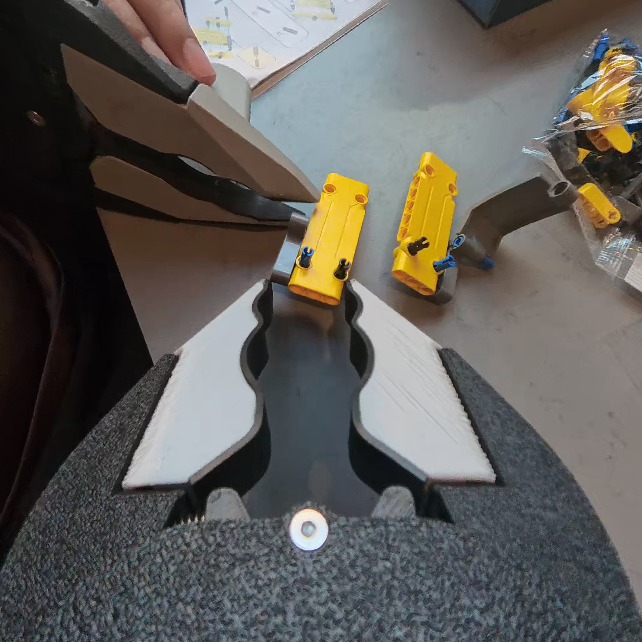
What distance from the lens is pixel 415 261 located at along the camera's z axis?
147 mm

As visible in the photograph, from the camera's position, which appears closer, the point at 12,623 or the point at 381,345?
the point at 12,623

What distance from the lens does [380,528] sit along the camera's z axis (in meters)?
0.052

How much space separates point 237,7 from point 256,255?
17.5 cm

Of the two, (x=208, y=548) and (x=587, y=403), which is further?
(x=587, y=403)

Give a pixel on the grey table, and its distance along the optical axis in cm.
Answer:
[408,102], 19.6 cm

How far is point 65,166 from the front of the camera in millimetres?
149

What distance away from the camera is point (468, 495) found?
6.2 cm

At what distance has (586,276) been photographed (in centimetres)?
16.9

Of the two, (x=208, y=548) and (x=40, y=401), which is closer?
(x=208, y=548)

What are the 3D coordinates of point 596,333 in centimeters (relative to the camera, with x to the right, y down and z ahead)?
(13.0, 0.6, 16.1)

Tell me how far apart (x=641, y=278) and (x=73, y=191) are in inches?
10.98

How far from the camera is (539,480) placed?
64 mm

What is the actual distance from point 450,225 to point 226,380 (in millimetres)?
134

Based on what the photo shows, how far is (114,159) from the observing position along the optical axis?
0.464 feet

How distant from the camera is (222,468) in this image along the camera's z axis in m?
0.065

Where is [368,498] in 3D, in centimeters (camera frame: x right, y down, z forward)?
(1.9, 7.5, 14.2)

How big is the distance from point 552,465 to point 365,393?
4.0 centimetres
